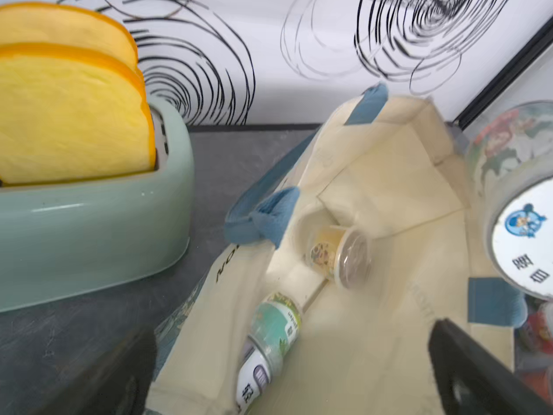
Prompt: How far is it, along the gripper's heading, from the fingertips to the blue strap seen at <374, 100>? (Unit: inches) Number only.
Response: 6.2

Prompt: Which way should the end effector shift to line up with the blue strap seen at <374, 100>, left or right?
Response: right

Prompt: Tool frame: the blue strap seen at <374, 100>'s up/down offset from the tool axis? (Unit: inches) Number only. Use signs: + is down.
Response: -1.2

